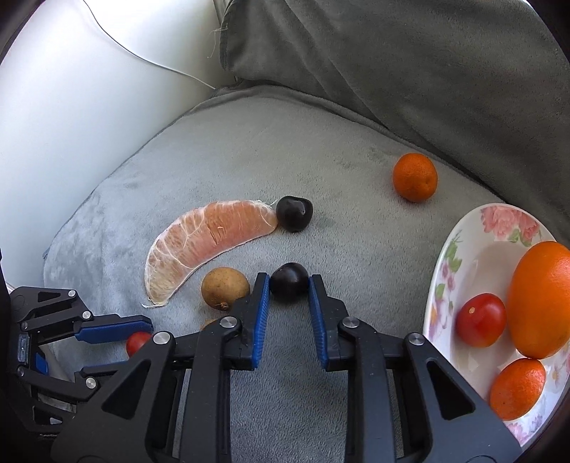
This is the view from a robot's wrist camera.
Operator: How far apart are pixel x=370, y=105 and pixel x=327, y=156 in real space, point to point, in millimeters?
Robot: ~85 mm
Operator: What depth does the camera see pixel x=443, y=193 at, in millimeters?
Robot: ~151 mm
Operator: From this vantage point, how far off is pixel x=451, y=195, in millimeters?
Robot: ~149 mm
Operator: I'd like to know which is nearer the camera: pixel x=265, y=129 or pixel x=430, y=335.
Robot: Pixel x=430, y=335
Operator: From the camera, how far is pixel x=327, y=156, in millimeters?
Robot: ~191 mm
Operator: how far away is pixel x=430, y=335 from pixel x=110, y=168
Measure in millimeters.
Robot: ~409 mm
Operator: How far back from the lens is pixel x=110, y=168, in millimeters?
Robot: ~255 mm
